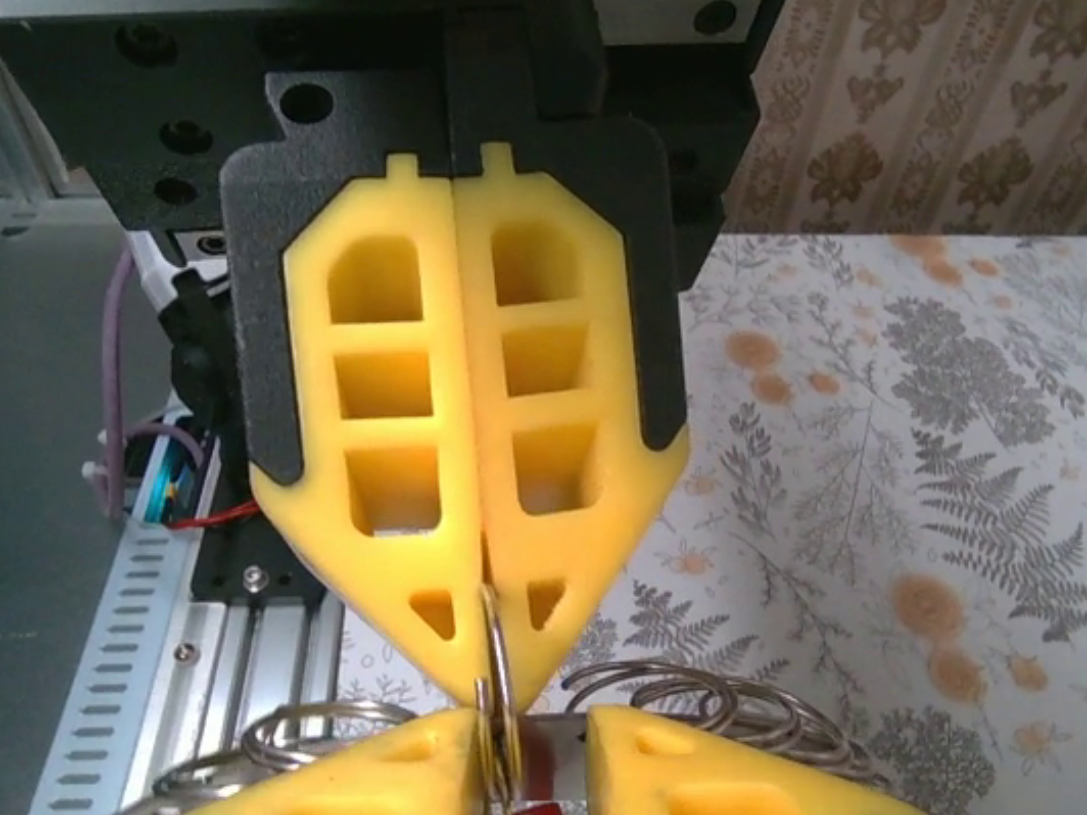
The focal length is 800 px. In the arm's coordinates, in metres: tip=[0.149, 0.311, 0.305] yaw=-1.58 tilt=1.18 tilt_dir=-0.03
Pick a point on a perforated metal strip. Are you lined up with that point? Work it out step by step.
Perforated metal strip: at (86, 766)
Where the gripper would land if lowered straight down: (533, 764)
Gap right in the image ≈ -0.191 m
Gap up in the image ≈ 0.102 m
Image right, in the arm's axes = (cos(yaw), sin(yaw)) = (cos(-1.58), sin(-1.58)) = (-0.009, -1.000)
Image up, in the arm's axes = (-sin(yaw), cos(yaw)) = (1.000, -0.009)
Move = gap right · image right + gap up · image up = -0.191 · (-0.009, -1.000) + 0.102 · (1.000, -0.009) = (0.104, 0.190) m
New position = tip + move = (0.149, 0.311) + (0.104, 0.190) = (0.253, 0.501) m
Length of the move = √(0.104² + 0.190²) = 0.217 m
Lined up (within 0.02 m)? 0.217 ≥ 0.02, so no
